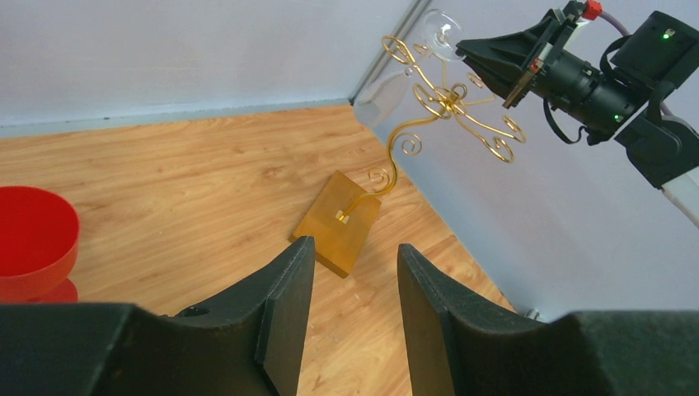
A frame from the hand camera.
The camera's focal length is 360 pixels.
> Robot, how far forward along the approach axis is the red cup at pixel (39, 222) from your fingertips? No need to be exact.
10 centimetres
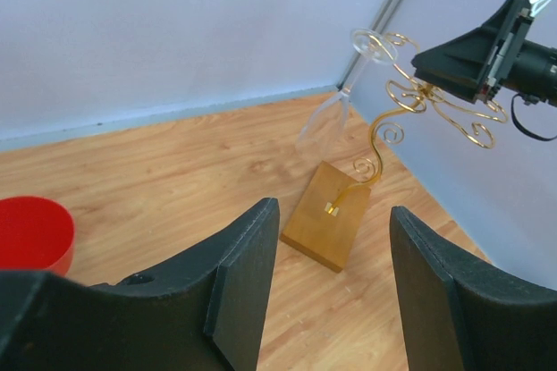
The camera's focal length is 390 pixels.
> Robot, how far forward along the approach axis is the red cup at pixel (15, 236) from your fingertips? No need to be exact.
9 centimetres
